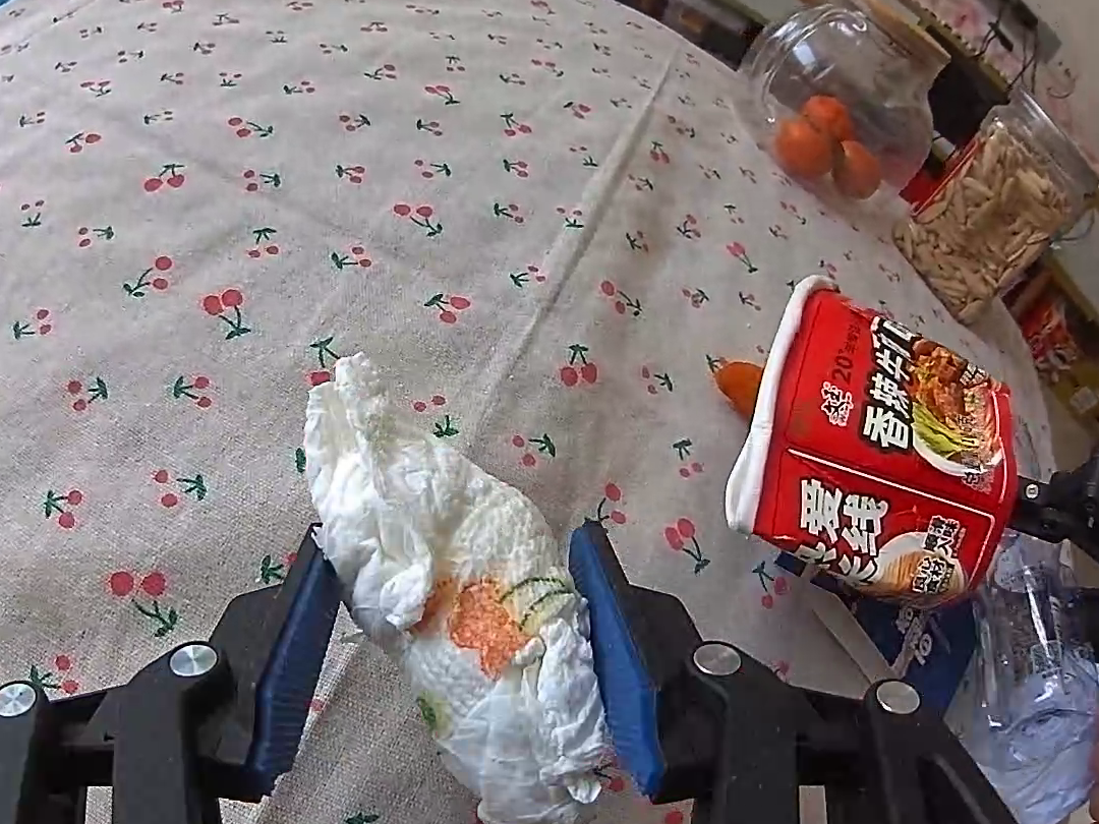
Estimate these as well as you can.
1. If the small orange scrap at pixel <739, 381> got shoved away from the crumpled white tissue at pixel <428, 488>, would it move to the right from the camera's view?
Yes.
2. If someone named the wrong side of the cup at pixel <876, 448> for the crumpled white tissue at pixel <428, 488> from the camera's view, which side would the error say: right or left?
Right.
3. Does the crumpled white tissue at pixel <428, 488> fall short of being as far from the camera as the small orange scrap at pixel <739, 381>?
Yes.
